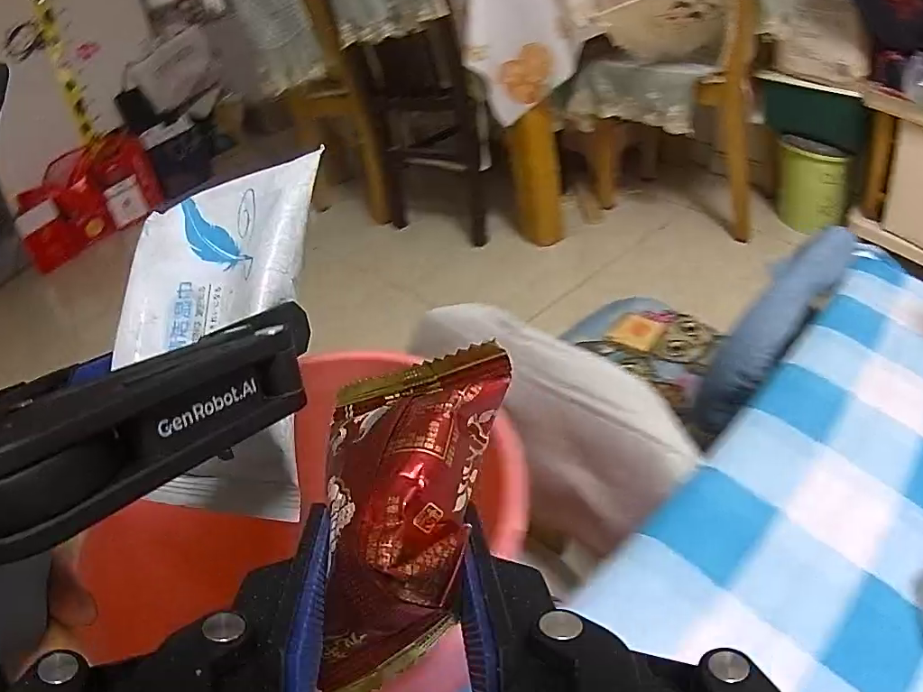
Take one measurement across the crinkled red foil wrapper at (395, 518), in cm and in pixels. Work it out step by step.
True size ≈ 3.0 cm
Opposite edges: (326, 502), (465, 535)
Size in the image = √((465 - 326)² + (535 - 502)²) = 143 px
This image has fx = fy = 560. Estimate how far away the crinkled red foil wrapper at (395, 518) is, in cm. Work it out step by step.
Distance from the camera = focal length · true size / size in the image = 560 · 3.0 / 143 = 11.7 cm
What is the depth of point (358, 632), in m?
0.106
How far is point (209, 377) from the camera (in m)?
0.113
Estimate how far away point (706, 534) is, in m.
0.230
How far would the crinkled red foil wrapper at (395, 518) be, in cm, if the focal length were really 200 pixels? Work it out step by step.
Distance from the camera = focal length · true size / size in the image = 200 · 3.0 / 143 = 4.2 cm
